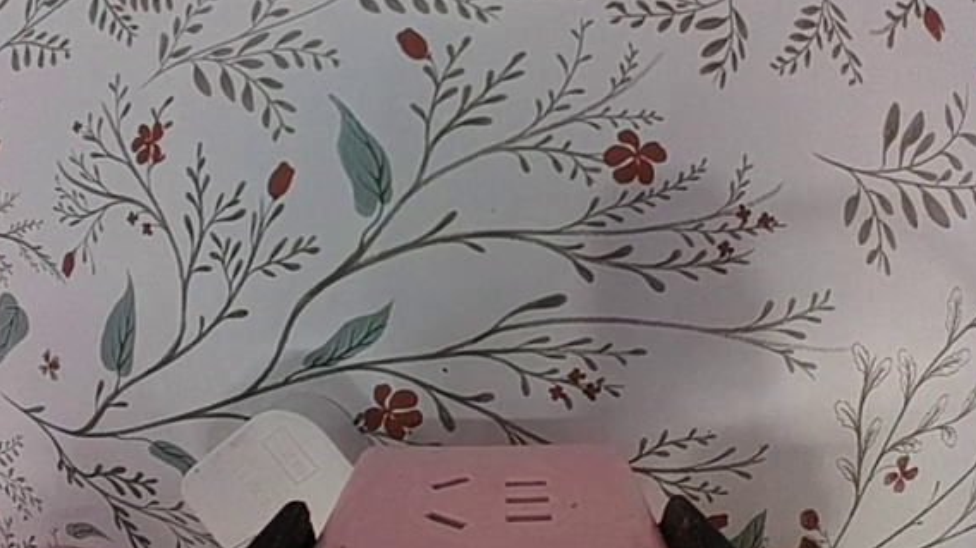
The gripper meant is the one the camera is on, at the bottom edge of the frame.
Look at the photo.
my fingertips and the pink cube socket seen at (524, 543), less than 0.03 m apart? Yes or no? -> yes
